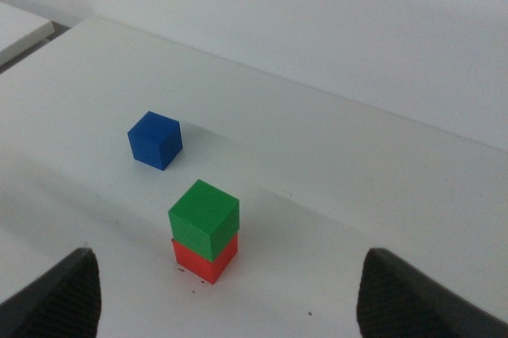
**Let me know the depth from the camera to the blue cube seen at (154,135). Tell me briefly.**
54cm.

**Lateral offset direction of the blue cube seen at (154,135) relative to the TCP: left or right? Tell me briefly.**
Left, that's it.

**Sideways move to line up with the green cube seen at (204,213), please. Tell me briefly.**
1cm to the left, approximately.

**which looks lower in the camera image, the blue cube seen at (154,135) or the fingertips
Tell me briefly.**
The fingertips are lower in the camera image.

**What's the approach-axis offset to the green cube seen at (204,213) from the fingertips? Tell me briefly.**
That'd be 26cm.

